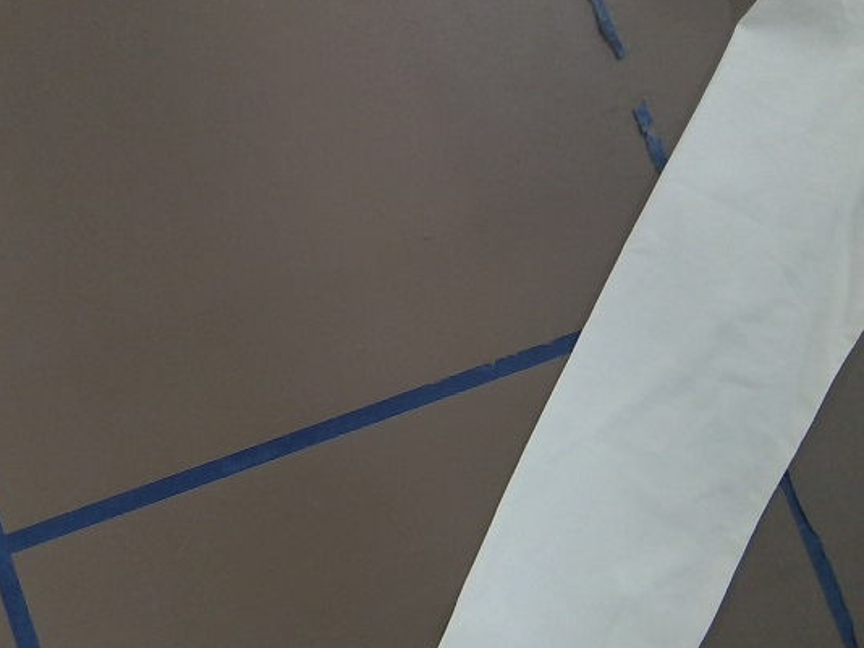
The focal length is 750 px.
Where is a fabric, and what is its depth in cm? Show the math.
Location: (725, 324)
Edge pixels: (581, 339), (795, 447)
Span in pixels = √((795 - 581)² + (447 - 339)²) = 240 px
Real span ≈ 13.1 cm
Distance from the camera = focal length · real span / span in pixels = 750 · 13.1 / 240 = 40.9 cm
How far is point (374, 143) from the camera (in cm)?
40.3
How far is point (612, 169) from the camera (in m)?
0.418
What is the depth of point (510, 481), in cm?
39.1
